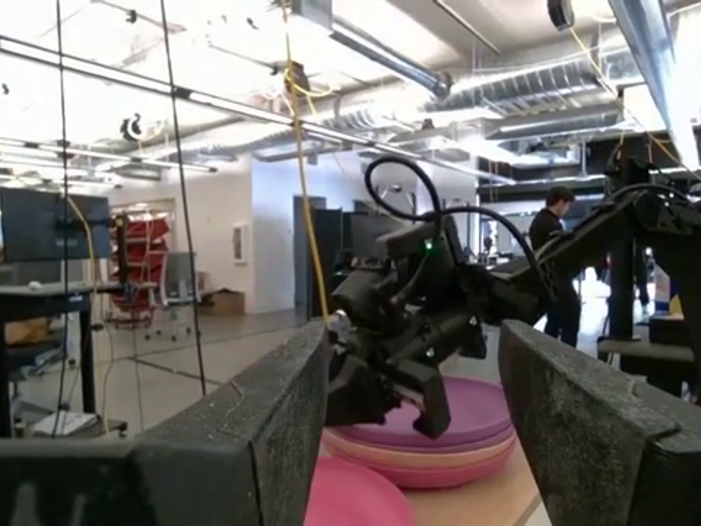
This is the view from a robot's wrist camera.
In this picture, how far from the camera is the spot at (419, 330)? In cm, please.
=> Its depth is about 41.8cm.
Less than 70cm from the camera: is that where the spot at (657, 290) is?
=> no
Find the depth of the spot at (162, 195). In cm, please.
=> Roughly 617.5cm from the viewpoint.
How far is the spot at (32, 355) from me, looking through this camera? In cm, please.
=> Approximately 269.1cm.
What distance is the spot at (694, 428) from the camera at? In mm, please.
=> I'd say 56mm.
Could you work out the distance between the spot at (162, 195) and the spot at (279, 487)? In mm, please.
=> roughly 6618mm
